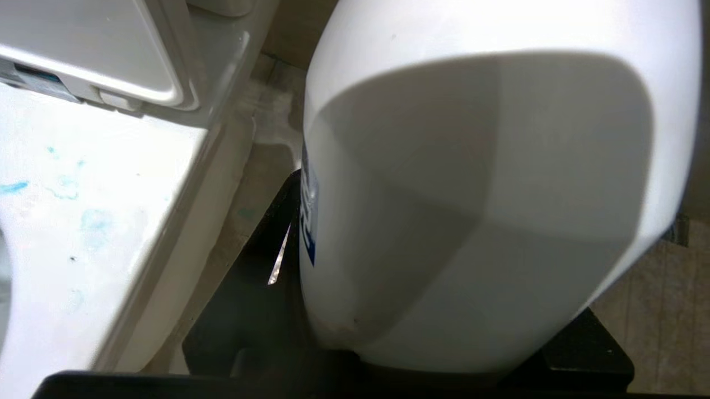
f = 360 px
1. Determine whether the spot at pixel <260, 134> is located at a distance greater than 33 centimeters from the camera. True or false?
true
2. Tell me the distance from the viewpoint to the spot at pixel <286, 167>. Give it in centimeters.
approx. 73.3 centimeters
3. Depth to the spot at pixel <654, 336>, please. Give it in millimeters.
approx. 783 millimeters
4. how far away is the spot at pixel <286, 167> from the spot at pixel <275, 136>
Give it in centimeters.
approx. 7.1 centimeters
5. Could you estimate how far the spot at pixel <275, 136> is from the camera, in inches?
approx. 29.4 inches
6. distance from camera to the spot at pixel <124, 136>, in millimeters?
approx. 277 millimeters
